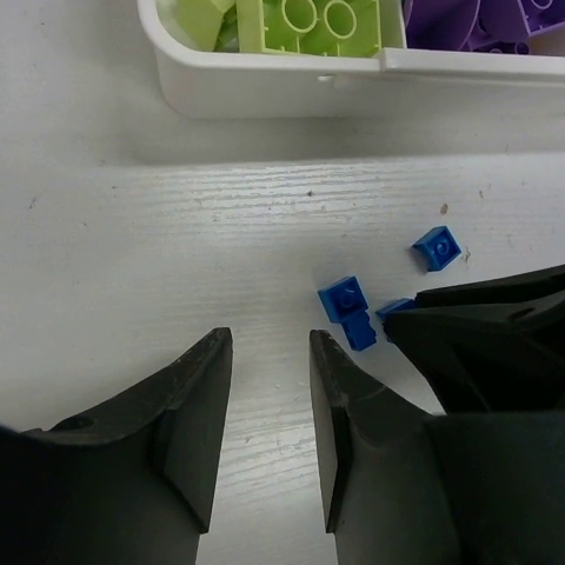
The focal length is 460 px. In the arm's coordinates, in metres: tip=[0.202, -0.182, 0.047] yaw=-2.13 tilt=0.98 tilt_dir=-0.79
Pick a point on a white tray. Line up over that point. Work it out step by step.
White tray: pixel (270, 88)
Going straight down, the gripper lands at: (246, 333)
Error right in the image ≈ -0.001 m
Error up in the image ≈ 0.084 m
Image right, in the arm's axes = (cos(yaw), sin(yaw)) = (cos(-2.13), sin(-2.13)) = (-0.531, -0.848)
Image up, in the arm's axes = (-sin(yaw), cos(yaw)) = (0.848, -0.531)
Move = error right * image right + error up * image up = -0.001 * (-0.531, -0.848) + 0.084 * (0.848, -0.531) = (0.072, -0.044) m
New position = tip + move = (0.202, -0.182) + (0.072, -0.044) = (0.274, -0.226) m
Length of the move = sqrt(0.072^2 + (-0.044)^2) = 0.084 m
Lined up already (within 0.02 m)? 0.084 >= 0.02, so no
